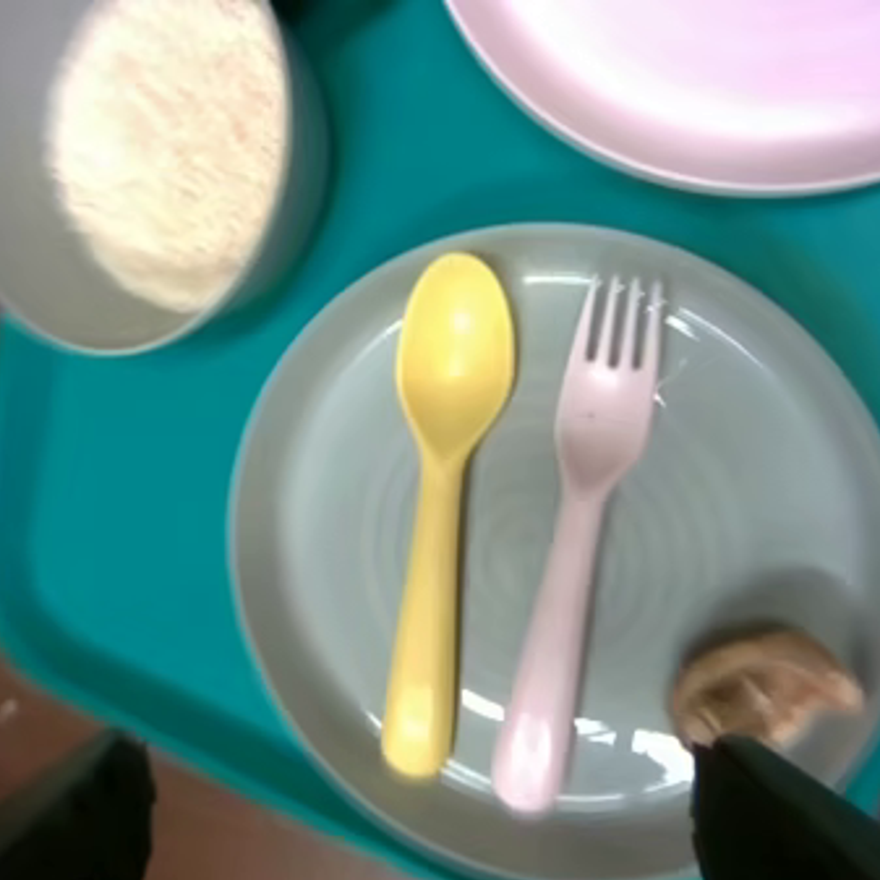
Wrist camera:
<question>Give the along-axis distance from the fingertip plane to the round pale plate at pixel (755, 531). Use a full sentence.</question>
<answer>Along where the gripper points, the separation between its tips and the round pale plate at pixel (755, 531) is 12.6 cm.</answer>
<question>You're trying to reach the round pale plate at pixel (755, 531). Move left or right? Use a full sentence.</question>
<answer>To center on the round pale plate at pixel (755, 531), the arm must translate right.</answer>
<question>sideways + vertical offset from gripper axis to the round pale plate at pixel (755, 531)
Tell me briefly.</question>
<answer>Shift 8.8 cm to the right and 3.8 cm down.</answer>
